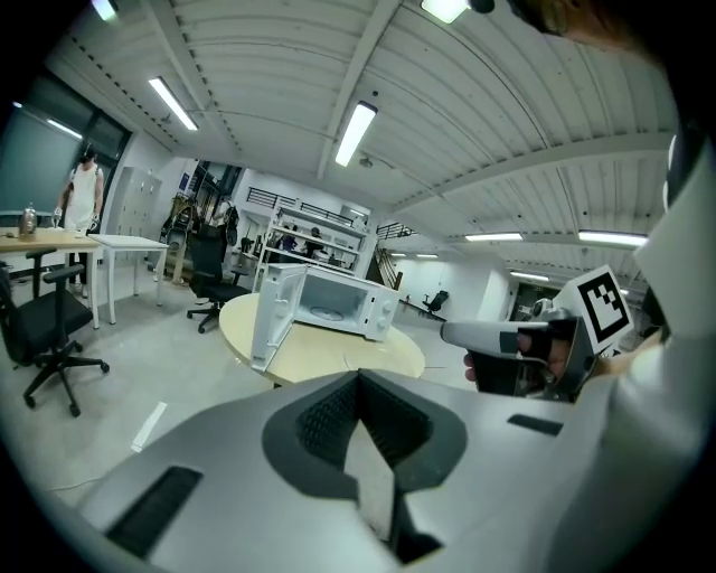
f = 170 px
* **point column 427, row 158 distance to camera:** 197.7 cm
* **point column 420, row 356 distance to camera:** 73.4 cm
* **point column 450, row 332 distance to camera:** 15.1 cm
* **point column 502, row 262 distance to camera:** 433.9 cm
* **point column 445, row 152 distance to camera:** 173.6 cm
